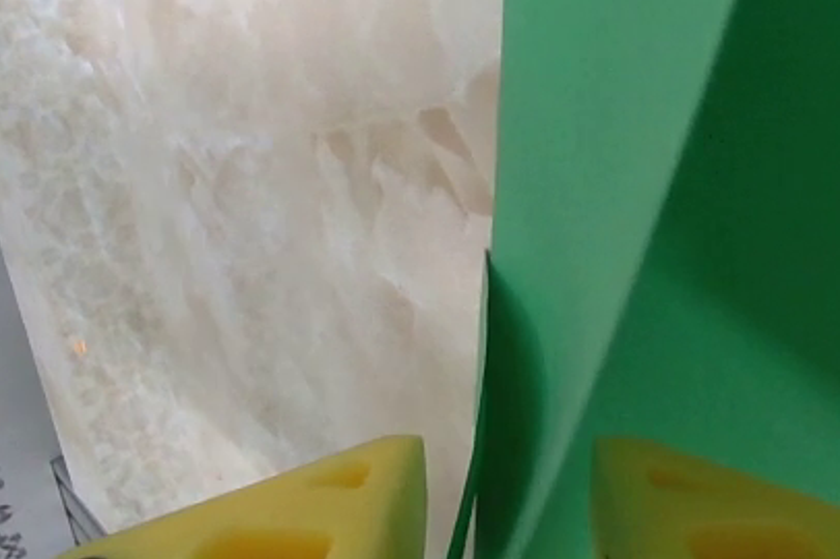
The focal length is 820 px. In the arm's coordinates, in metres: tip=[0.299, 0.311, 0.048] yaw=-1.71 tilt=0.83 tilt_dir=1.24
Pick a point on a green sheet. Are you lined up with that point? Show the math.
Green sheet: pixel (832, 245)
Going straight down, the gripper lands at: (661, 378)
Gap right in the picture ≈ 0.020 m
Gap up in the picture ≈ 0.025 m
Picture right, in the arm's axes = (cos(yaw), sin(yaw)) = (cos(-1.71), sin(-1.71)) = (-0.139, -0.990)
Picture up, in the arm's axes = (-sin(yaw), cos(yaw)) = (0.990, -0.139)
Move = gap right × picture right + gap up × picture up = 0.020 × (-0.139, -0.990) + 0.025 × (0.990, -0.139) = (0.022, -0.023) m
New position = tip + move = (0.299, 0.311) + (0.022, -0.023) = (0.321, 0.288) m
Length of the move = √(0.022² + (-0.023)²) = 0.032 m
Lined up (within 0.02 m)? 0.032 ≥ 0.02, so no
